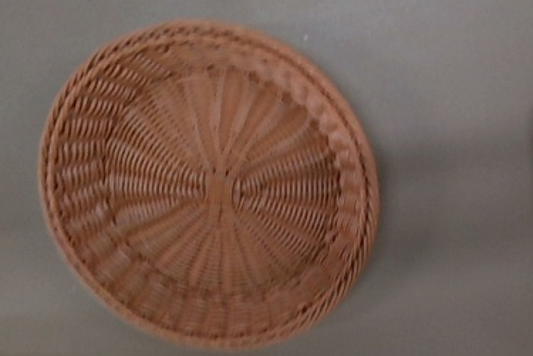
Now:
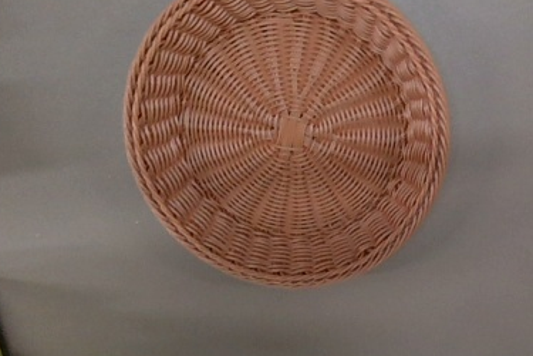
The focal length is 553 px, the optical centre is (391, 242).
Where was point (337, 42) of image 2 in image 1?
[258, 95]
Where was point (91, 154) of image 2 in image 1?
[21, 222]
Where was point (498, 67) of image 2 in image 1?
[431, 108]
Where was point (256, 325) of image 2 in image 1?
out of view
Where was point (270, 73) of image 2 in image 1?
[192, 131]
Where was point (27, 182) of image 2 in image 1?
out of view
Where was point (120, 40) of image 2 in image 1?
[38, 107]
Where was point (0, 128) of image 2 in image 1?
out of view
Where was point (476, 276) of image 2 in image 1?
[430, 323]
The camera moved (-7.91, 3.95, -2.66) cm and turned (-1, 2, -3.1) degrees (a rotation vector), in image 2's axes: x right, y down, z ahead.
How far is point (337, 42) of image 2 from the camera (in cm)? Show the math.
In image 1: (258, 95)
Lens distortion: small
Corrected for the turn = (258, 95) rotated by (1, -2, 3.1) degrees = (245, 76)
Parallax in x = 245 - 337 = -92 px
Pixels from centre = 245 - 391 = -146 px
Depth = (focal length * move right - pixels from centre * move ahead) / parallax = (553 * (-7.91) - (-146) * (-2.66)) / (-92) = (-4374.23 - 388.36) / (-92) = -4762.59 / (-92) = 51.8 cm
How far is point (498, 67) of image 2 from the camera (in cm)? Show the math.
In image 1: (431, 108)
Lens distortion: small
Corrected for the turn = (431, 108) rotated by (1, -2, 3.1) degrees = (419, 100)
Parallax in x = 419 - 498 = -79 px
Pixels from centre = 419 - 391 = 28 px
Depth = (focal length * move right - pixels from centre * move ahead) / parallax = (553 * (-7.91) - 28 * (-2.66)) / (-79) = (-4374.23 - (-74.48)) / (-79) = -4299.75 / (-79) = 54.4 cm
